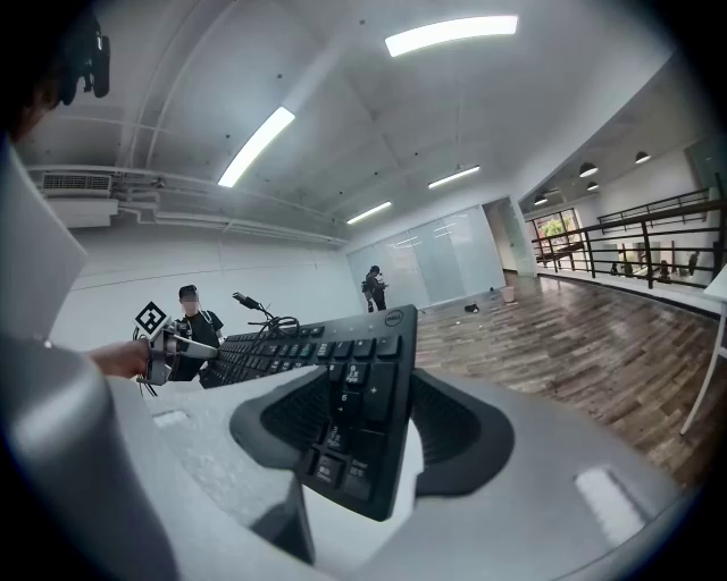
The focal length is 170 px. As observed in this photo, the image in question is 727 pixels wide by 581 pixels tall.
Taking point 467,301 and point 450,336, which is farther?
point 467,301

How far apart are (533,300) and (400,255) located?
352.7 cm

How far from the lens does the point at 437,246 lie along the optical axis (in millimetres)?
4633

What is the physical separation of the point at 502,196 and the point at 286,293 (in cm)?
606.4

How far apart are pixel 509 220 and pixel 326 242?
5.608 meters

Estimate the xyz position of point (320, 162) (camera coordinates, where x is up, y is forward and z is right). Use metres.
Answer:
(2.412, 2.846, -0.991)

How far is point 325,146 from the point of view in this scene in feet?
8.135

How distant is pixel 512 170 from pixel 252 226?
611.7 centimetres

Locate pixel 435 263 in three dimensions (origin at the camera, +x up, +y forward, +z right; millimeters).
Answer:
(665, 4708, 1801)

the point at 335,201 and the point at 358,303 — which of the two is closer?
the point at 335,201

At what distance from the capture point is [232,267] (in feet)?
8.147

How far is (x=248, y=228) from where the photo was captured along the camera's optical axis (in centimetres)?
249.4

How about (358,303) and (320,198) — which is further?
(358,303)

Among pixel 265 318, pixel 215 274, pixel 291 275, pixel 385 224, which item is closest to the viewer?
pixel 215 274

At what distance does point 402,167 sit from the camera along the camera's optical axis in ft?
12.011

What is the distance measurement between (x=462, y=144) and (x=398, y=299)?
14.717 ft

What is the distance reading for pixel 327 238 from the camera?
4.460 metres

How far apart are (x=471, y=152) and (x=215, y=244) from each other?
19.777 feet

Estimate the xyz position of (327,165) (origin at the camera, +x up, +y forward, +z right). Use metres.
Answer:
(2.446, 2.974, -0.887)

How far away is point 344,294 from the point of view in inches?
210.52

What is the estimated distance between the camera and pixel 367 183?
3992 millimetres

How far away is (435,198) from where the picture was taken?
447.2cm

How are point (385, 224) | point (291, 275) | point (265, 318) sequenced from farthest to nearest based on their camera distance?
point (385, 224)
point (291, 275)
point (265, 318)
